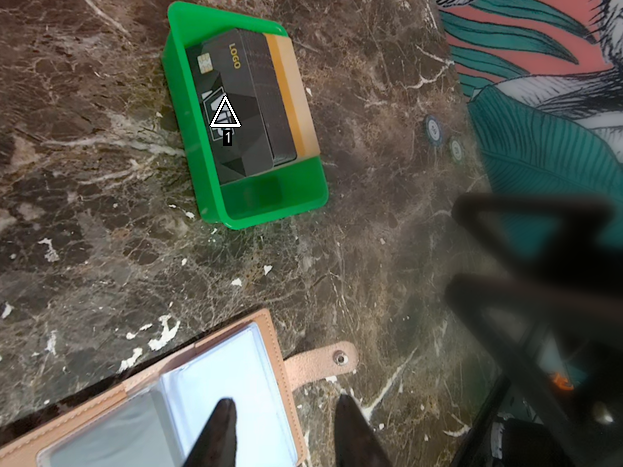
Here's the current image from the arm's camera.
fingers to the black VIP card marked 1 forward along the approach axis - 17.1 centimetres
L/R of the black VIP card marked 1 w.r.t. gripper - left
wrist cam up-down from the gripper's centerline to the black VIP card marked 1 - 4.1 centimetres up
